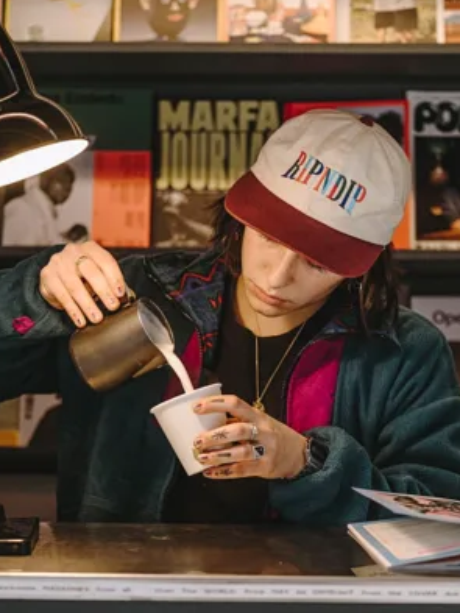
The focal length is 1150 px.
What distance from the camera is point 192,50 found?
8.62ft

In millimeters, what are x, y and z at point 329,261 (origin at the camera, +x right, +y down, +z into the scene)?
(127, -57, 1475)

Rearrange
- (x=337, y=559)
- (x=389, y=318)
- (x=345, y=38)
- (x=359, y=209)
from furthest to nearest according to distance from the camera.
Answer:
(x=345, y=38), (x=389, y=318), (x=359, y=209), (x=337, y=559)

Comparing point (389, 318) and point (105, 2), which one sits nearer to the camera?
point (389, 318)

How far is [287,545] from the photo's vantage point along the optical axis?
130cm

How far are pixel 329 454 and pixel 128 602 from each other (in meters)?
0.35

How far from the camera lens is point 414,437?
66.3 inches

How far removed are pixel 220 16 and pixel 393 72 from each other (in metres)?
0.44

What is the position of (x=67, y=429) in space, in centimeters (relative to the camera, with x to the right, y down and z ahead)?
(-26, 20, 184)

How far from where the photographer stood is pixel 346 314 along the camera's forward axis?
5.76ft

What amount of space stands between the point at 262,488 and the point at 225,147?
1.27 meters

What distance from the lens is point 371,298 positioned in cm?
174

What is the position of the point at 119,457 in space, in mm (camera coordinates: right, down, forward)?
(-169, 230, 1743)

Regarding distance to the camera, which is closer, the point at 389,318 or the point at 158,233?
the point at 389,318

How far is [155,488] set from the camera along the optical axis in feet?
5.66

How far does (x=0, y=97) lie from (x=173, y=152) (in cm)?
157

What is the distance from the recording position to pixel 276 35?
2668mm

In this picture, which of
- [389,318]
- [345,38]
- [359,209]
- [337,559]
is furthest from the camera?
[345,38]

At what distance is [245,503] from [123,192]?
4.05ft

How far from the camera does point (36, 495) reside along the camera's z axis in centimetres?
279

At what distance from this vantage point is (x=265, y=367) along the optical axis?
178cm

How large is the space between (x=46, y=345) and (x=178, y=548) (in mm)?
582
